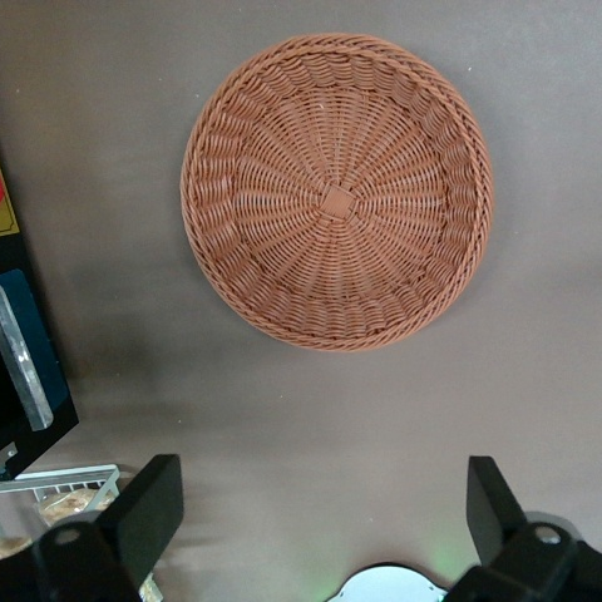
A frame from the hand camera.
[INFO] the basket at (337, 178) camera distance: 19 in
